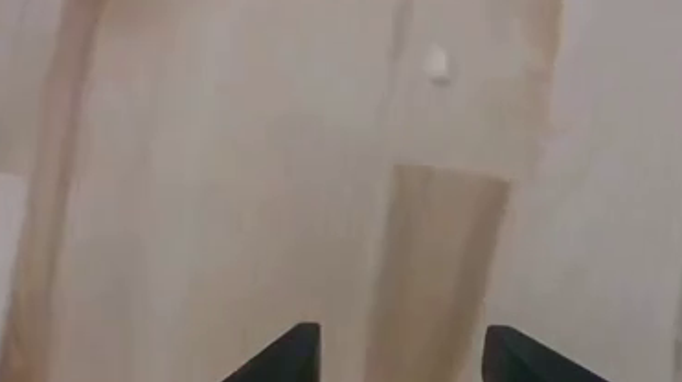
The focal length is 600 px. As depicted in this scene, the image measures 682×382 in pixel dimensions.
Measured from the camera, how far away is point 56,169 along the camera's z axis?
136mm

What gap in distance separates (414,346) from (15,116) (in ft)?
0.338

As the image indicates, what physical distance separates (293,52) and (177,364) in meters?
0.074

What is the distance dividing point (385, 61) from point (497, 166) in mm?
34

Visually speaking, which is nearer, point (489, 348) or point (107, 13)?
point (489, 348)

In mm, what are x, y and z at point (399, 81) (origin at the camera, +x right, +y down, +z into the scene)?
(13, -24, 134)

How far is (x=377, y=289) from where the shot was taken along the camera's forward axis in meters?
0.131

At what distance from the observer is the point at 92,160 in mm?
136

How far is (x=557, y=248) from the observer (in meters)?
0.130

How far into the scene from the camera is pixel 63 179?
13.6cm

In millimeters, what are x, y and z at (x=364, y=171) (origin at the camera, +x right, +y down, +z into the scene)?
(5, -4, 133)

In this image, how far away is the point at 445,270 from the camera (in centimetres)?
13.1

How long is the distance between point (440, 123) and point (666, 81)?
5.0 cm

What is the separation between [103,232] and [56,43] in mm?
43

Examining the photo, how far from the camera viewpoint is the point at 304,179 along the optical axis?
133 mm

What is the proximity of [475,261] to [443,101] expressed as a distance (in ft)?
0.118

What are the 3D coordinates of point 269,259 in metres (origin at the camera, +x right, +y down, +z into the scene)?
(-0.016, 0.016, 0.133)

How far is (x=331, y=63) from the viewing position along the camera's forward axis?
0.442ft

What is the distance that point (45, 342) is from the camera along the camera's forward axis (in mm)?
134

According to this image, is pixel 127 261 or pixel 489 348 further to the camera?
pixel 127 261
